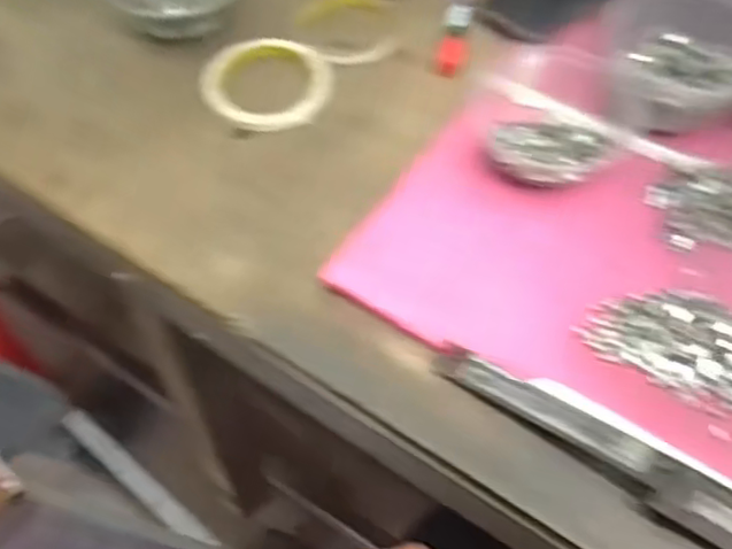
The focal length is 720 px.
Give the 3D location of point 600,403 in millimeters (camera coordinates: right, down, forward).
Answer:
(138, 78, 443)

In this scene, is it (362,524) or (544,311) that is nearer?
(544,311)

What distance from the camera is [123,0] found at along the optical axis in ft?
1.967

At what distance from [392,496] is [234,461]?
0.748 feet

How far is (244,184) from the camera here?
1.771ft

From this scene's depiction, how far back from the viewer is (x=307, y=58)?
1.962ft

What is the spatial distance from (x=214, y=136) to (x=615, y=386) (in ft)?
1.110

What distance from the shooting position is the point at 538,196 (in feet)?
1.689

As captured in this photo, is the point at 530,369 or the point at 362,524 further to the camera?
the point at 362,524

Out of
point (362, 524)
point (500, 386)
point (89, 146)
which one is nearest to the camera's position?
point (500, 386)

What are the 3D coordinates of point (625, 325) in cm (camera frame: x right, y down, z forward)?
(16.0, 3.3, 46.8)

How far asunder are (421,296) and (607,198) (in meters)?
0.148

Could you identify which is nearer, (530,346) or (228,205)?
(530,346)

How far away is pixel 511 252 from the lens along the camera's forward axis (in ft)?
1.630

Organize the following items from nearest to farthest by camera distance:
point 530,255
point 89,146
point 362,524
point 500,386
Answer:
point 500,386
point 530,255
point 89,146
point 362,524

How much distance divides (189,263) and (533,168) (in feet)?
0.804

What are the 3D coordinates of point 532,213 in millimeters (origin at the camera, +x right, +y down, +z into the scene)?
(111, -41, 510)

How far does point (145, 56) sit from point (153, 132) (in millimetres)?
89

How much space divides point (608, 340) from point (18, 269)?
1050mm

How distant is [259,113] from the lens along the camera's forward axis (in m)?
0.578

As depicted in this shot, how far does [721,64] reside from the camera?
0.576 m

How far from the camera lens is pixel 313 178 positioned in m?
0.551

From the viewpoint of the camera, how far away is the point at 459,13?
64.1 cm
